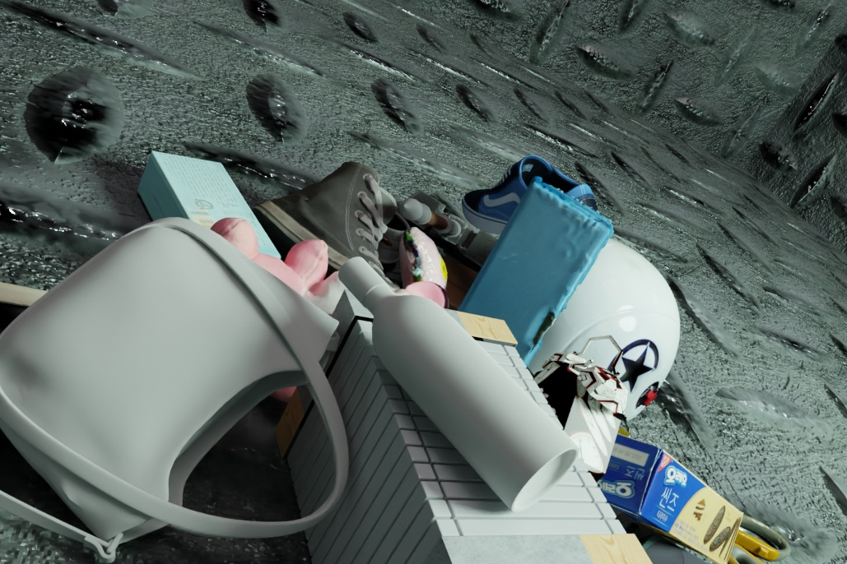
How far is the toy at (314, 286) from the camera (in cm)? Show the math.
Edges: (229, 243), (435, 244)
Physical size ≈ 17.4 cm
Apparent size = √((435 − 229)² + (244 − 243)²) = 206 px
Focal length ≈ 760 px
Distance from the camera = focal length × physical size ÷ apparent size = 760 × 17.4 ÷ 206 = 64.2 cm
